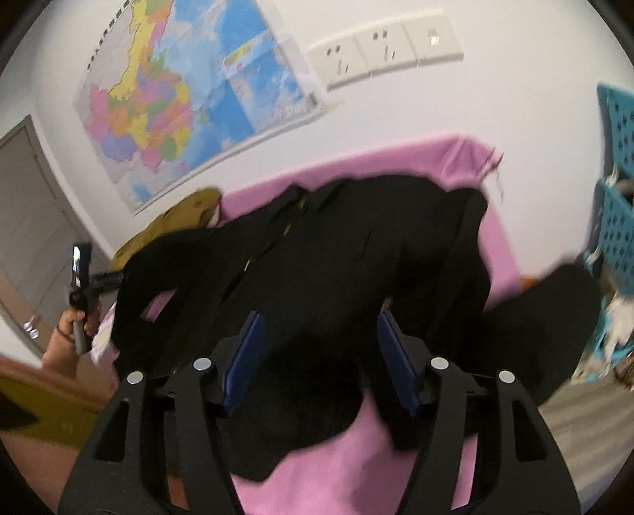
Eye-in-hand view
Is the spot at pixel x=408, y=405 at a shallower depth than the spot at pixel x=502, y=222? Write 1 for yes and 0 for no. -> 1
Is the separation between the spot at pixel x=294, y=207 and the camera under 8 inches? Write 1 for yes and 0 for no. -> 0
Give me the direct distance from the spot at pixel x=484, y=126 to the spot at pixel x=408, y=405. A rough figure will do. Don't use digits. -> Eighteen inches.
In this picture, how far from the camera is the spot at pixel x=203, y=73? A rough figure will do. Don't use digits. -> Fifteen inches.
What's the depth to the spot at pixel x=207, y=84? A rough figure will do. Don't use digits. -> Sixteen inches.
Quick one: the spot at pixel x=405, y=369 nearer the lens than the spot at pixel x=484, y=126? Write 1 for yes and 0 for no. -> 1
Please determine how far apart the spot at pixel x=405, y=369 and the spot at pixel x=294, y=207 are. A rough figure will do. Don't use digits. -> Fourteen inches.
